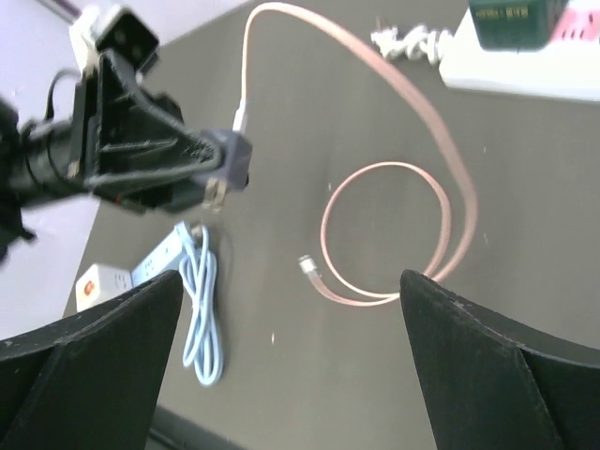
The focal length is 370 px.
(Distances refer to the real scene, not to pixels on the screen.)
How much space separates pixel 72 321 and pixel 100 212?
77.0cm

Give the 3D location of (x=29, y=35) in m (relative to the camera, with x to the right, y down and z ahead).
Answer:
(-0.548, -0.391, 0.737)

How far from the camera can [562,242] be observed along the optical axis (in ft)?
0.929

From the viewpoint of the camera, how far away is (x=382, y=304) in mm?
353

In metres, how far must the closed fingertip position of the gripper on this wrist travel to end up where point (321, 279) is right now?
0.256

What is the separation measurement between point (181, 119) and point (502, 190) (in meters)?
0.284

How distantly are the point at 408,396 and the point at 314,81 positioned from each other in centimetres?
40.5

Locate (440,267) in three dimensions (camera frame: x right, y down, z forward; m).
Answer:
(0.127, 0.036, 0.332)

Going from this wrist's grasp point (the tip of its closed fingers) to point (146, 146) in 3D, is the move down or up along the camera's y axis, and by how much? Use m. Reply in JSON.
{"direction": "up", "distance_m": 0.071}

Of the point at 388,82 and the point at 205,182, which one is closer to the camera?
the point at 205,182

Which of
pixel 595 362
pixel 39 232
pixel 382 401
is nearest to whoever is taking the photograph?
pixel 595 362

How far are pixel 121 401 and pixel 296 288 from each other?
32.3cm

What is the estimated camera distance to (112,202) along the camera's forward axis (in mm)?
249

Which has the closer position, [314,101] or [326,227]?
[326,227]

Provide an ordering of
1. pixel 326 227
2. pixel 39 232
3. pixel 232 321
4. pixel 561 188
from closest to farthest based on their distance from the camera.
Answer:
pixel 561 188
pixel 326 227
pixel 232 321
pixel 39 232

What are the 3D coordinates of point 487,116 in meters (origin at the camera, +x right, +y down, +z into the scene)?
(0.180, -0.106, 0.348)

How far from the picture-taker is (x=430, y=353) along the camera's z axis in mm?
116

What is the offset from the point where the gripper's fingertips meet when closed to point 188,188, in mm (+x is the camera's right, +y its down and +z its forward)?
(-74, -48, 108)

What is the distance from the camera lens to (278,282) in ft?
1.424

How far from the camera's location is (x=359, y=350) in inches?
13.84

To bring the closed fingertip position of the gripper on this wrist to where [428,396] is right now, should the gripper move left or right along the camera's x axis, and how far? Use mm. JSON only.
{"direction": "right", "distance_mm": 45}

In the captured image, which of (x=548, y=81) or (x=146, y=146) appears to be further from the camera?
(x=548, y=81)

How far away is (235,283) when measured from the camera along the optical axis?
18.68 inches

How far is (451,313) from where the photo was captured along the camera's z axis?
101 mm

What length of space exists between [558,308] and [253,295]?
30.8cm

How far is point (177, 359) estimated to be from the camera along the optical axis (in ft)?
1.621

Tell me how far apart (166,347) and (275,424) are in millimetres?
297
